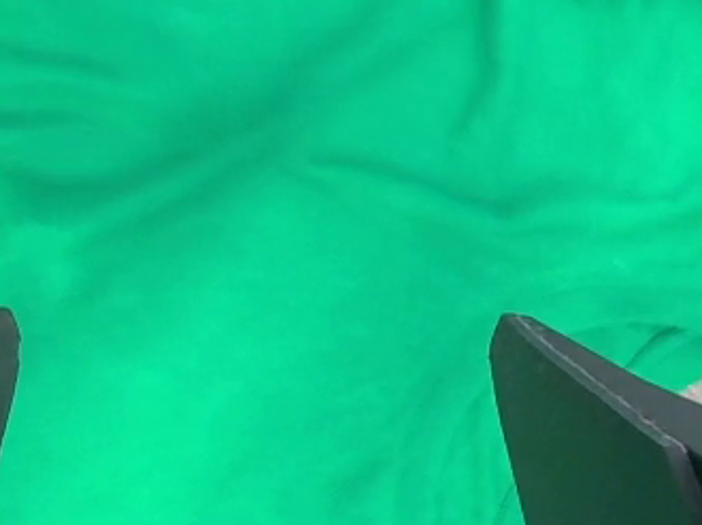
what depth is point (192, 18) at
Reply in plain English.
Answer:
Point (192, 18) appears at a camera distance of 34.3 centimetres.
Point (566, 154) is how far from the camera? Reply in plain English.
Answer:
Point (566, 154) is at a depth of 37.9 centimetres.
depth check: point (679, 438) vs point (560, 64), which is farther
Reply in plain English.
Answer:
Of the pair point (679, 438) and point (560, 64), the one farther out is point (560, 64).
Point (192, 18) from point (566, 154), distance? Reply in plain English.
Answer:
Taking depth into account, point (192, 18) and point (566, 154) are 17.5 centimetres apart.
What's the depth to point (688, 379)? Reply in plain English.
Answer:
Seen from the camera, point (688, 379) lies at a depth of 39.0 centimetres.
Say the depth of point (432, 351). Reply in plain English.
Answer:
Point (432, 351) appears at a camera distance of 37.0 centimetres.
